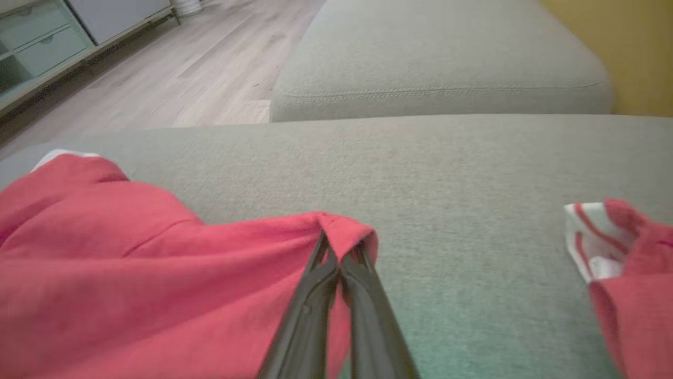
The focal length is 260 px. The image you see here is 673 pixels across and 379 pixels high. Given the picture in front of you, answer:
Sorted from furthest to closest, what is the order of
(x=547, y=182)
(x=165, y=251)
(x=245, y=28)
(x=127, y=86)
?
1. (x=245, y=28)
2. (x=127, y=86)
3. (x=547, y=182)
4. (x=165, y=251)

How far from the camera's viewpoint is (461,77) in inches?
14.57

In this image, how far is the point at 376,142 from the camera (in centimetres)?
24.8

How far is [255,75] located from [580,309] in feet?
4.922

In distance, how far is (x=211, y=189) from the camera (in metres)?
0.224

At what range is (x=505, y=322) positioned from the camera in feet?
0.420

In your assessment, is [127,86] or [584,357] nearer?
[584,357]

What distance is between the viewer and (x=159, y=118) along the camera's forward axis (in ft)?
3.812

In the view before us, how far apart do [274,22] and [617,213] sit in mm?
2313

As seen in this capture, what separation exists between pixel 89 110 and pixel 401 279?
6.340 ft

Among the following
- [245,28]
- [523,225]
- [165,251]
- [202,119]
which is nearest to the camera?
[165,251]

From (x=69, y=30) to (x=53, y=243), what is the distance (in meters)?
2.273

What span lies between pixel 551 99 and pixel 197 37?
239.7 centimetres

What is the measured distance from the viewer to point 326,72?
0.422 metres

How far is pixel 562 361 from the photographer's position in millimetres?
115

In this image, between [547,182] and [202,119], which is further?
[202,119]

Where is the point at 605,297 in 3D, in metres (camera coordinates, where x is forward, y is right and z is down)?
(0.103, 0.112, 0.036)

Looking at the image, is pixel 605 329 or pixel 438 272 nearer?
pixel 605 329

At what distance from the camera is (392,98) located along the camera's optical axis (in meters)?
0.391

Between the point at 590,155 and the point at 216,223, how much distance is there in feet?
0.998

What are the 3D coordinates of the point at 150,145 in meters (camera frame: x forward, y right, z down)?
(0.306, -0.224, -0.078)

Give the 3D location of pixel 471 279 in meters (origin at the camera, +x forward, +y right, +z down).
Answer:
(0.144, 0.075, 0.038)

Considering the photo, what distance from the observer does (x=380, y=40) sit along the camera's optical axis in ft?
1.448
